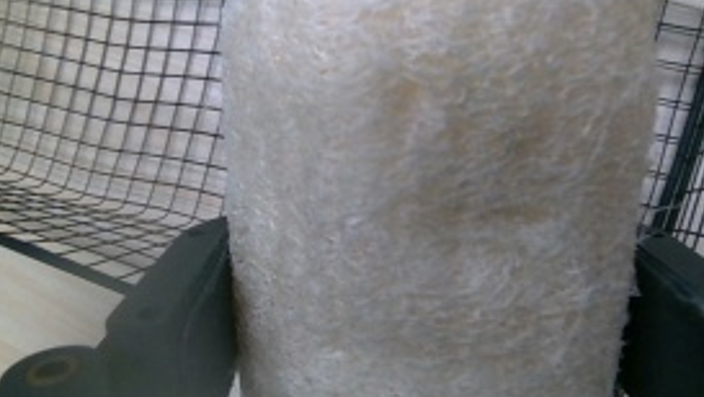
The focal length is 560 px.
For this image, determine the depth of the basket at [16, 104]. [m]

The basket at [16, 104] sits about 0.303 m away.

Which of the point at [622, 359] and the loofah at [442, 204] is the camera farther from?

The point at [622, 359].

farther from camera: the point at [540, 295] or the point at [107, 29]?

The point at [107, 29] is farther.

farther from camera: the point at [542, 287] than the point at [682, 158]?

no

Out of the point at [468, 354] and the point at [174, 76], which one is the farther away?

The point at [174, 76], by depth.

